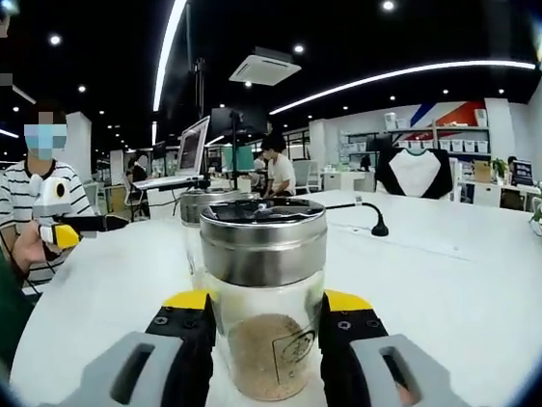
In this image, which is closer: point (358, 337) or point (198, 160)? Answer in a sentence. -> Point (358, 337) is closer to the camera.
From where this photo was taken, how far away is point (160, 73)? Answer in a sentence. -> It's roughly 223.9 cm from the lens.
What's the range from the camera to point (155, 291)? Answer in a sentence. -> It's 20.5 cm away.
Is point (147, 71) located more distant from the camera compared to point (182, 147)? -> Yes
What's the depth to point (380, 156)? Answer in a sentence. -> It's about 104.7 cm away.
